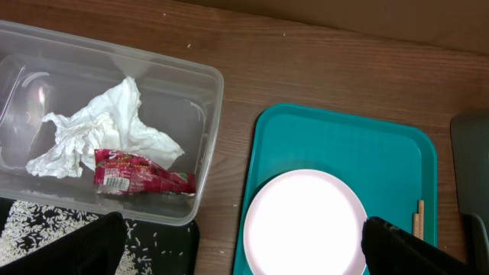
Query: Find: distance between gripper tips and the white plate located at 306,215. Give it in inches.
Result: The gap between the jaw tips and the white plate located at 306,215 is about 12.0 inches.
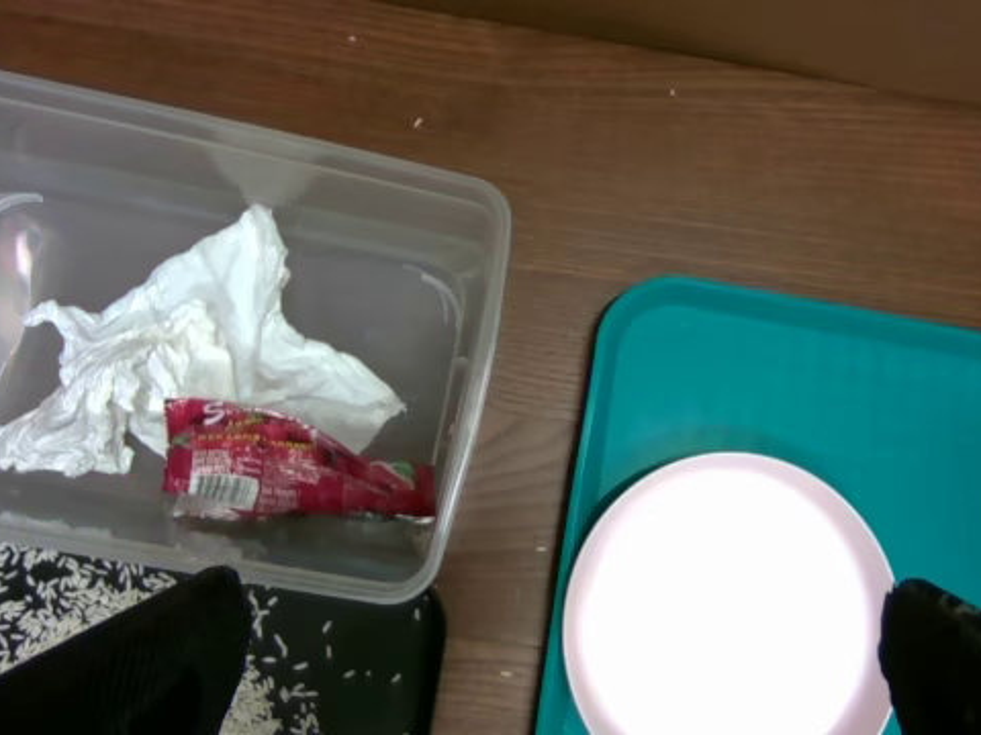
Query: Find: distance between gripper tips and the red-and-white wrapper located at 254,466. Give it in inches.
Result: The gap between the jaw tips and the red-and-white wrapper located at 254,466 is about 11.0 inches.
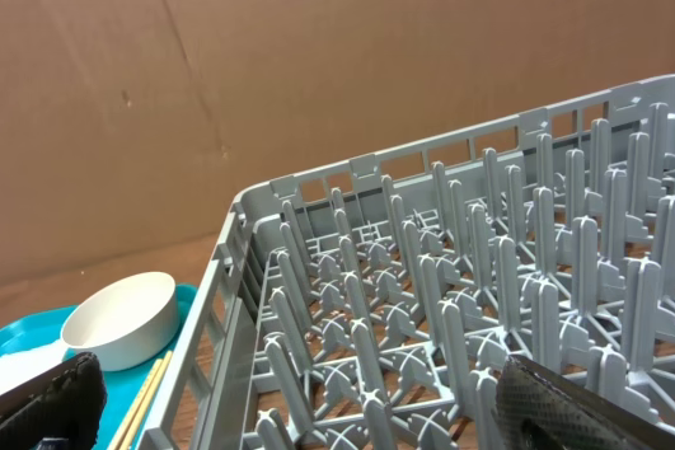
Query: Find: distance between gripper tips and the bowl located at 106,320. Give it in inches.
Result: The gap between the jaw tips and the bowl located at 106,320 is about 16.9 inches.
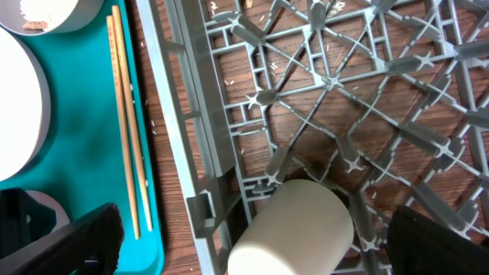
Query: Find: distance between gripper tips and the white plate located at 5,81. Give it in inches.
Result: The gap between the jaw tips and the white plate located at 5,81 is about 15.3 inches.
